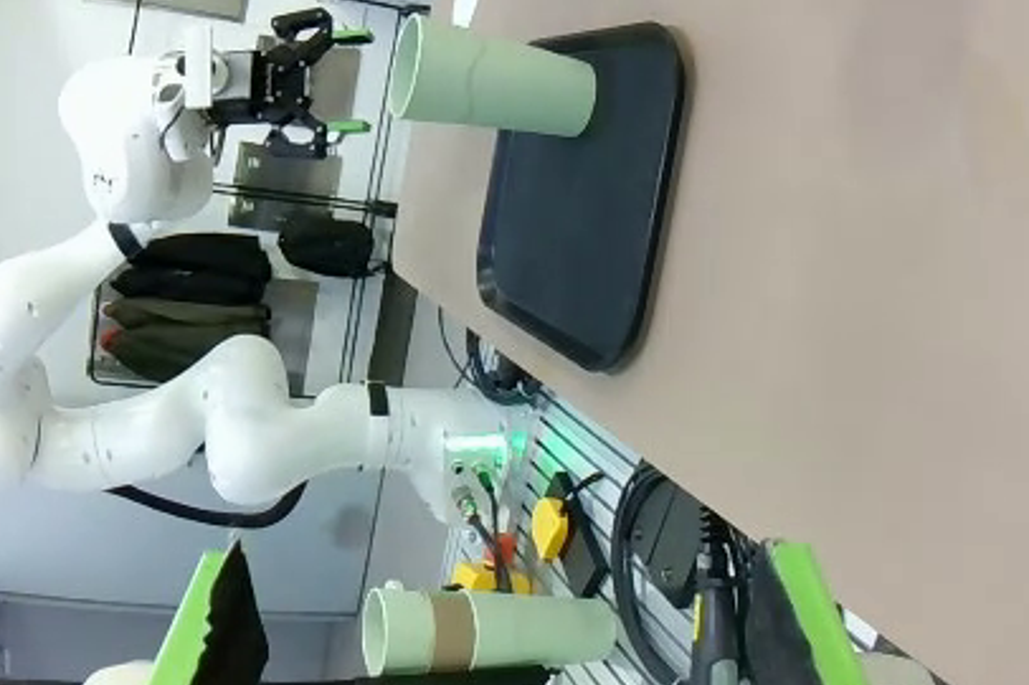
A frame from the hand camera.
Before I do anything, I need to know how wide the cup at (457, 77) is.
7.2 cm
What's your best estimate of how long the cup at (457, 77) is?
16.7 cm
